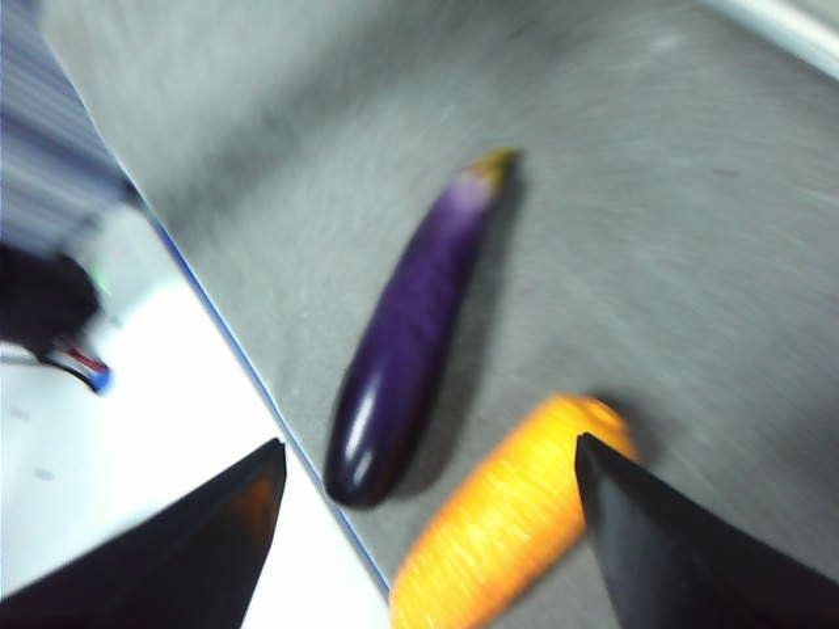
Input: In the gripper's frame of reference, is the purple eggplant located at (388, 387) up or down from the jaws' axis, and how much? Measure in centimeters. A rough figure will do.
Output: 6 cm down
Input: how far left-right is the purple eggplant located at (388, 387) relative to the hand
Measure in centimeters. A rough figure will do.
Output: 2 cm to the left
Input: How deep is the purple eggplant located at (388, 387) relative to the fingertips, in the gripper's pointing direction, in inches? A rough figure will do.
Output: ~5 in
